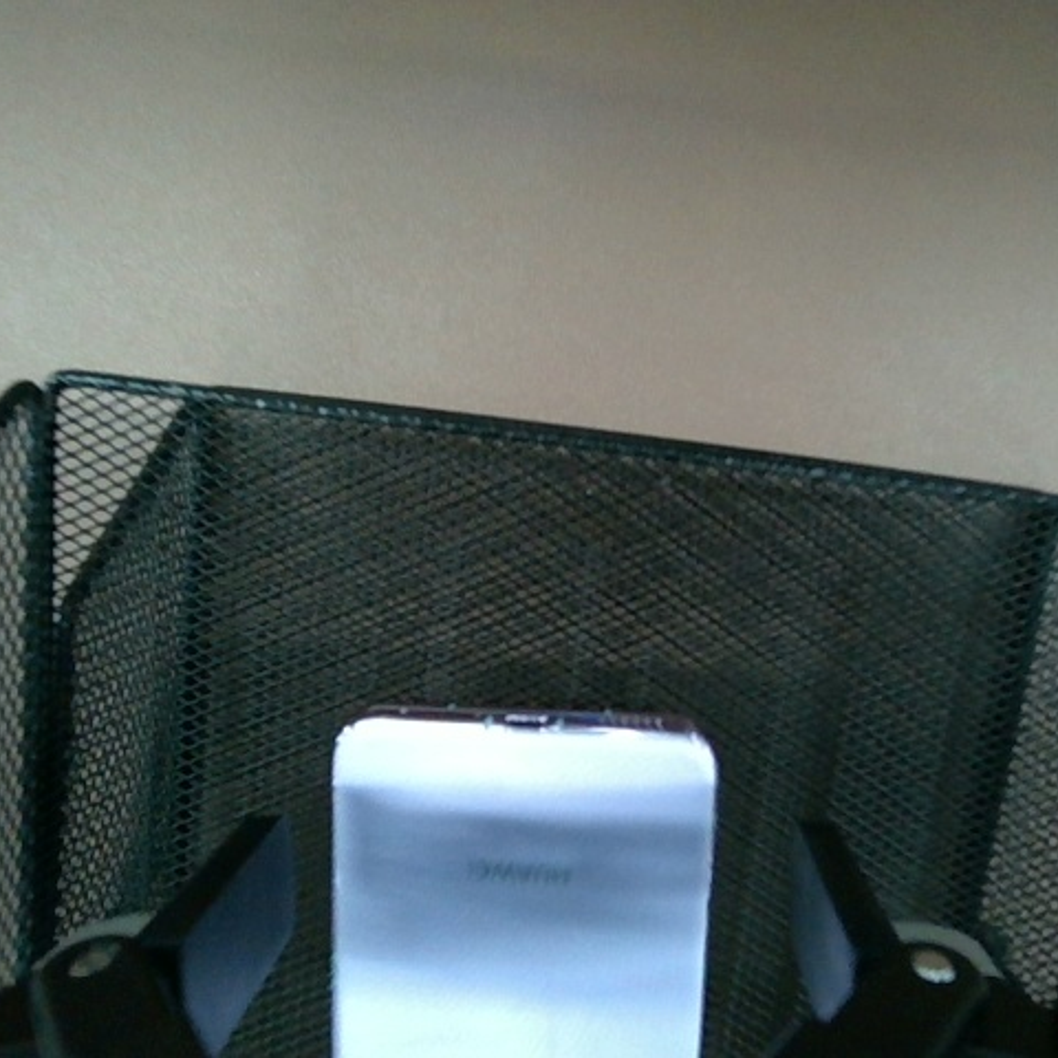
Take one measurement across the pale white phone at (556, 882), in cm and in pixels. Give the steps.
Physical span ≈ 7.2 cm
Endpoints: (331, 882), (710, 882)
Span in the image = 710 − 331 = 379 px
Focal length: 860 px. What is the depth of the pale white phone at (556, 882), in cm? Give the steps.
Distance = focal length × physical span ÷ span in the image = 860 × 7.2 ÷ 379 = 16.3 cm
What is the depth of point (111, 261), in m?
0.228
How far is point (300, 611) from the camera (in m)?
0.240
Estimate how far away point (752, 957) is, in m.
0.261
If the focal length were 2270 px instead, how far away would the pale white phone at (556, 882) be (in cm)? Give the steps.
Distance = focal length × physical span ÷ span in the image = 2270 × 7.2 ÷ 379 = 43.1 cm
